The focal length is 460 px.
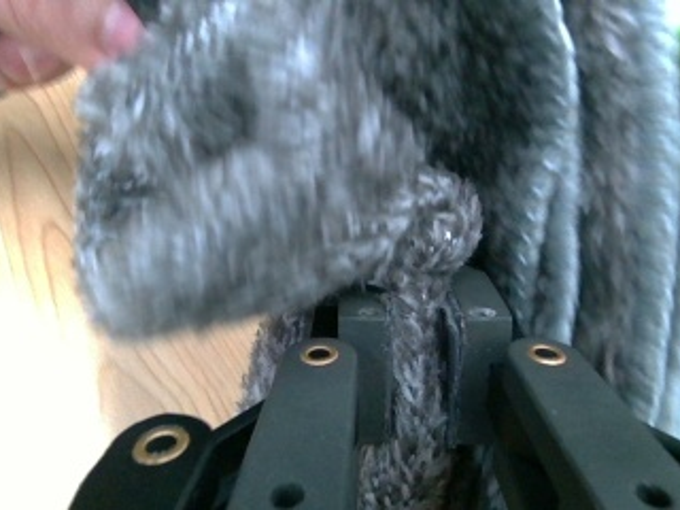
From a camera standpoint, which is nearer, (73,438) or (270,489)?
(270,489)

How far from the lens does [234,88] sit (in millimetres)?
79

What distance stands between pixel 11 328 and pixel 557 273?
0.165 meters

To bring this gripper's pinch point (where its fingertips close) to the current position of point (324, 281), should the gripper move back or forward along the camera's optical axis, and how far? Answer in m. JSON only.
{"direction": "back", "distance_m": 0.027}

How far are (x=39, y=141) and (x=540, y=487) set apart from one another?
209mm

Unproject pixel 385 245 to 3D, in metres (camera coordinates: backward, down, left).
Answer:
(-0.083, -0.002, -0.008)

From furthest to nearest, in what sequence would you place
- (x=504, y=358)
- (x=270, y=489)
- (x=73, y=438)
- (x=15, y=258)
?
(x=15, y=258), (x=73, y=438), (x=504, y=358), (x=270, y=489)

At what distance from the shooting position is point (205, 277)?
0.081m

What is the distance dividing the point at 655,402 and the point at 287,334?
0.230 ft

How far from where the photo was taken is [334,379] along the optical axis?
0.066 m

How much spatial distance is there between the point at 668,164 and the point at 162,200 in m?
0.089

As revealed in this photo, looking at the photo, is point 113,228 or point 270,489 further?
point 113,228

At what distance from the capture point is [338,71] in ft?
0.258

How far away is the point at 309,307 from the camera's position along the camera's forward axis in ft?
0.305

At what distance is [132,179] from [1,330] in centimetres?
11.0

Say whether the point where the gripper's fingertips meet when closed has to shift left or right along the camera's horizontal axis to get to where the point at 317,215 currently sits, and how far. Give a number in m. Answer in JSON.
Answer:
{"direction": "left", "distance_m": 0.019}

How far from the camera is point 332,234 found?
0.082 meters

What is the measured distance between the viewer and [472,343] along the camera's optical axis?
0.075 m

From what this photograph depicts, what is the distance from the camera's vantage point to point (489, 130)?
0.084 m

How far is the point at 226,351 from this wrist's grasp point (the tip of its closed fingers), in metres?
0.074

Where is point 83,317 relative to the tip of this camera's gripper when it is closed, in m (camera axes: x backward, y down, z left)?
(-0.047, 0.015, 0.101)

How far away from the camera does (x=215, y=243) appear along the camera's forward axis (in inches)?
3.16

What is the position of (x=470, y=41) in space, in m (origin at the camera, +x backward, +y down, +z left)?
(-0.080, -0.038, -0.023)

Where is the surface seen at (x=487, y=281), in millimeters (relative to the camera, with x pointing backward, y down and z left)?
(-86, 5, -28)

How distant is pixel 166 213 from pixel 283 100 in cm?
2.8

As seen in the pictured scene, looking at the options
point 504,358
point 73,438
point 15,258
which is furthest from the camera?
point 15,258

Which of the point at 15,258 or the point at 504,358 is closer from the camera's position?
the point at 504,358
